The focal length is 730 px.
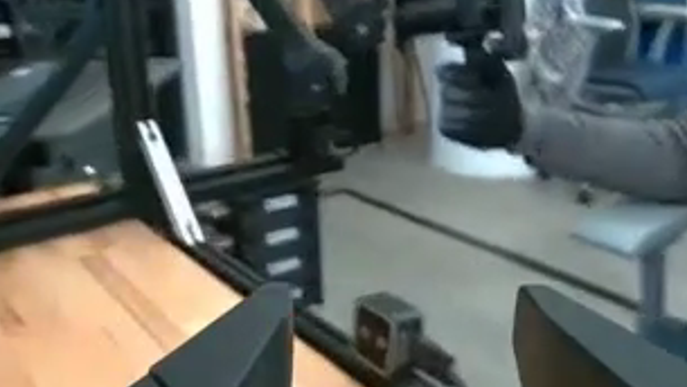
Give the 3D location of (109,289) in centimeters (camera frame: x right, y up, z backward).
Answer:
(-22.3, -9.1, -69.0)

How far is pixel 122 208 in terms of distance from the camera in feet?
2.776

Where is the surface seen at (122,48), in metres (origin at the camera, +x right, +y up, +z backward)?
(-0.245, 0.161, -0.802)

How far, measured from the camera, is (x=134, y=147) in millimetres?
846

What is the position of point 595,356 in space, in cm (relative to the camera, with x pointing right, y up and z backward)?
(2.8, -1.8, -8.1)

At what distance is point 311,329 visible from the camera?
58.8cm

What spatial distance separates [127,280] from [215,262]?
0.282ft

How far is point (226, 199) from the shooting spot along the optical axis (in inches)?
36.44

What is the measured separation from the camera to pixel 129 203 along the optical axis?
850mm

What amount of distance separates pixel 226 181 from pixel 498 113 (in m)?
0.378

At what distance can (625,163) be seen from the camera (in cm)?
74.9

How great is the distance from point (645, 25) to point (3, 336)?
3068 mm

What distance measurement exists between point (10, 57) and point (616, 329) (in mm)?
626

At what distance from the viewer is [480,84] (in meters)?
0.692

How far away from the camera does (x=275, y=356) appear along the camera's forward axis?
0.086 m

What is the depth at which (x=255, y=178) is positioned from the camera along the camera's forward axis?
952mm
